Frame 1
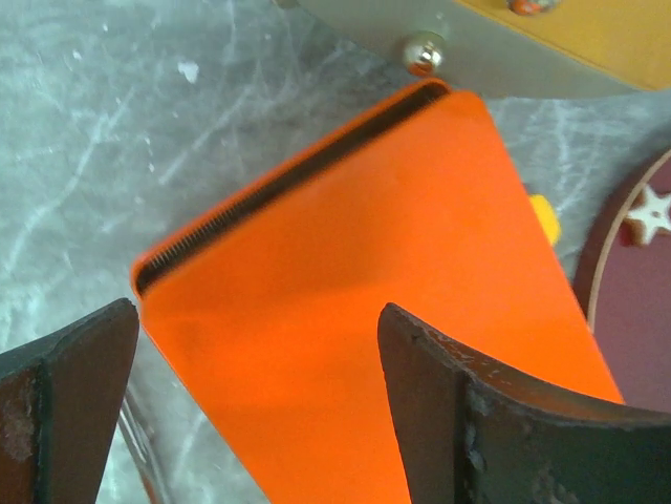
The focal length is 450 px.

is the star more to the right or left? right
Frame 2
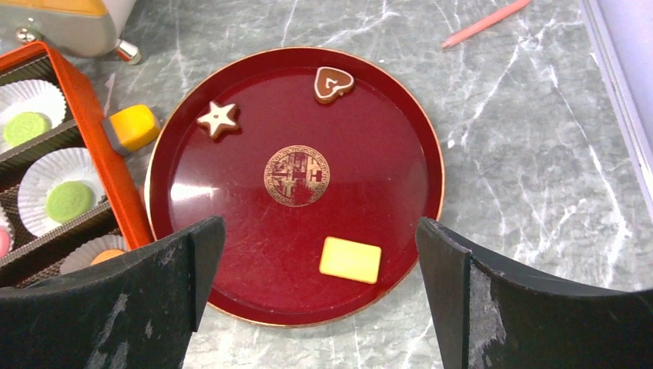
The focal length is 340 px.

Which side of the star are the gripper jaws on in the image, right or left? right
